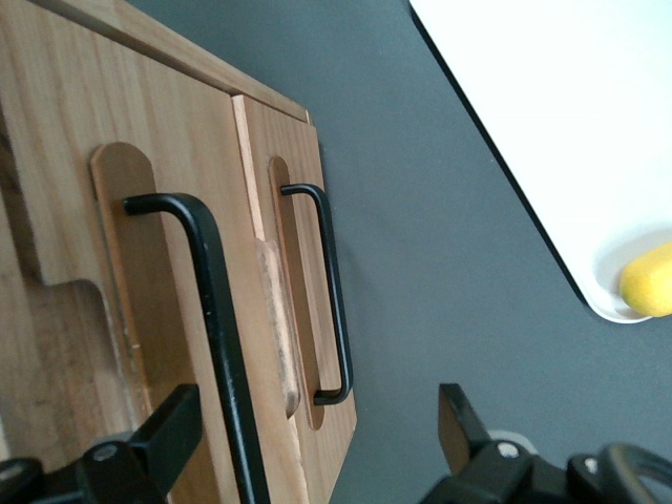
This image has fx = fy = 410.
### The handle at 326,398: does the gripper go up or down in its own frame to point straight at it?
Move the gripper down.

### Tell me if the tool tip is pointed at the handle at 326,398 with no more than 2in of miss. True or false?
false

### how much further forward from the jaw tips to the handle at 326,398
Roughly 14.7cm ahead of the tips.

